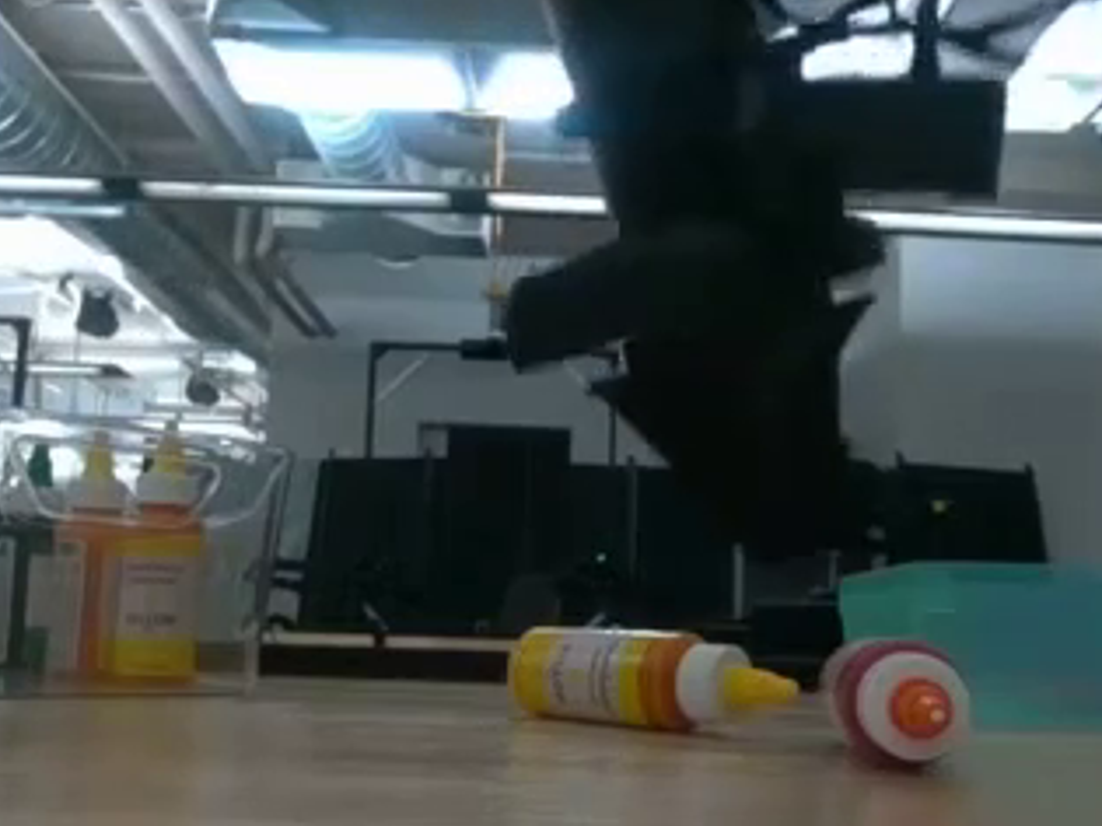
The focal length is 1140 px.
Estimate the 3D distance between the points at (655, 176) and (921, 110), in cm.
7.1
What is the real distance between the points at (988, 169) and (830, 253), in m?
0.118
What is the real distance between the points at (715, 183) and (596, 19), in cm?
5.5
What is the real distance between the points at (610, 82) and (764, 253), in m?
0.077
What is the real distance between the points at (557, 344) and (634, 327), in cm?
2.0
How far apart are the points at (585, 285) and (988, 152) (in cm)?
11.2
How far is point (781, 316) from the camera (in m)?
0.365
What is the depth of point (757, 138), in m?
0.295
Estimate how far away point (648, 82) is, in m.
0.305
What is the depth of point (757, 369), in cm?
29.8
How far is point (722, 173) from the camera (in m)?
0.306
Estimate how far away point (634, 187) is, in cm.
31.6
